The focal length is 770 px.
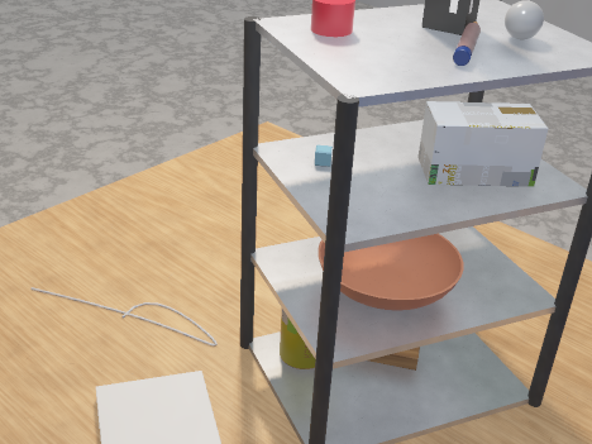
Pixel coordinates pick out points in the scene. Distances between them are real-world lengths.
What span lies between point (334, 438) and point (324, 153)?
35.0 centimetres

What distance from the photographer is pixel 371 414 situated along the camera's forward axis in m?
0.986

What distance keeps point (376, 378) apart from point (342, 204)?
40.2 centimetres

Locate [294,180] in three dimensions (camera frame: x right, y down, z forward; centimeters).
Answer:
(-0.2, -4.7, 86.5)

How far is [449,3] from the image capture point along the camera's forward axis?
2.718 feet

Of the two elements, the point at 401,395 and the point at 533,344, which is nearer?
the point at 401,395

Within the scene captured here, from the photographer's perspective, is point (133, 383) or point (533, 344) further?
point (533, 344)

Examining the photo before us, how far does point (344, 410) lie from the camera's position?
98.9 centimetres

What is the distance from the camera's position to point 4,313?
1.135 metres

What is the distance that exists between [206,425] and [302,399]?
0.447 ft

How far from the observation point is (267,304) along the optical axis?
118.6cm

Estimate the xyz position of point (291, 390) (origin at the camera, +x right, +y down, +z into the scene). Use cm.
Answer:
(-0.6, 22.2, 101.5)

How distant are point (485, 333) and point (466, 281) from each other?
20.5 centimetres

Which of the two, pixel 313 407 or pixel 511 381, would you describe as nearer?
pixel 313 407

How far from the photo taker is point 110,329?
1115 millimetres

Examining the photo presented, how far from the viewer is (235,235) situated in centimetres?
134.7

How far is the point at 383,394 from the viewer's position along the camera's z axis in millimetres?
1019

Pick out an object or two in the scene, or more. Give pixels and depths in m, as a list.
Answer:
- box [157, 428]: 0.930 m
- marker [467, 44]: 0.761 m
